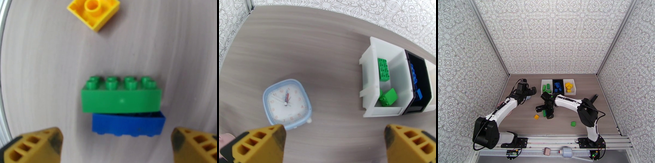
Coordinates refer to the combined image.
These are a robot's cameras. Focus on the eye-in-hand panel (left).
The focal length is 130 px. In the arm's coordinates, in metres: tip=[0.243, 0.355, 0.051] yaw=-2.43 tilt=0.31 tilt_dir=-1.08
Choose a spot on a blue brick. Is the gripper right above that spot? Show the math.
Blue brick: pixel (128, 124)
Where the gripper would land: (120, 130)
Error right in the image: about 0.007 m
Error up in the image: about 0.006 m
Image right, in the arm's axes = (cos(yaw), sin(yaw)) = (cos(-2.43), sin(-2.43)) = (-0.757, -0.653)
Image up, in the arm's axes = (-sin(yaw), cos(yaw)) = (0.653, -0.757)
Move = error right * image right + error up * image up = 0.007 * (-0.757, -0.653) + 0.006 * (0.653, -0.757) = (-0.001, -0.009) m
Goal = tip + move = (0.243, 0.355) + (-0.001, -0.009) = (0.242, 0.346) m
Distance to move = sqrt((-0.001)^2 + (-0.009)^2) = 0.009 m
Lined up (within 0.02 m)? 0.009 < 0.02, so yes
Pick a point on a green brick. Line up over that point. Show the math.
Green brick: pixel (121, 98)
Where the gripper would land: (120, 130)
Error right in the image: about 0.001 m
Error up in the image: about 0.030 m
Image right, in the arm's axes = (cos(yaw), sin(yaw)) = (cos(-2.43), sin(-2.43)) = (-0.757, -0.653)
Image up, in the arm's axes = (-sin(yaw), cos(yaw)) = (0.653, -0.757)
Move = error right * image right + error up * image up = 0.001 * (-0.757, -0.653) + 0.030 * (0.653, -0.757) = (0.019, -0.023) m
Goal = tip + move = (0.243, 0.355) + (0.019, -0.023) = (0.262, 0.332) m
Distance to move = sqrt(0.019^2 + (-0.023)^2) = 0.030 m
Lined up before moving (within 0.02 m)? 0.030 >= 0.02, so no
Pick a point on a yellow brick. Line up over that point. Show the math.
Yellow brick: pixel (93, 6)
Where the gripper would land: (120, 130)
Error right in the image: about -0.021 m
Error up in the image: about 0.107 m
Image right, in the arm's axes = (cos(yaw), sin(yaw)) = (cos(-2.43), sin(-2.43)) = (-0.757, -0.653)
Image up, in the arm's axes = (-sin(yaw), cos(yaw)) = (0.653, -0.757)
Move = error right * image right + error up * image up = -0.021 * (-0.757, -0.653) + 0.107 * (0.653, -0.757) = (0.086, -0.067) m
Goal = tip + move = (0.243, 0.355) + (0.086, -0.067) = (0.329, 0.288) m
Distance to move = sqrt(0.086^2 + (-0.067)^2) = 0.109 m
Lined up before moving (within 0.02 m)? 0.109 >= 0.02, so no
